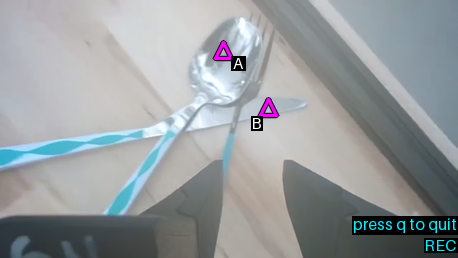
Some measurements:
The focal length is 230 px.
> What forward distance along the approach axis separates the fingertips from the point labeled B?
~0.051 m.
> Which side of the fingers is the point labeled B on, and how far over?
0.013 m right.
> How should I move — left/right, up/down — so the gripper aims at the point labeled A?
0.016 m left and 0.051 m up.
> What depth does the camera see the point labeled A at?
~0.136 m.
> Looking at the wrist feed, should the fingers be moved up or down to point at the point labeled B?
Up.
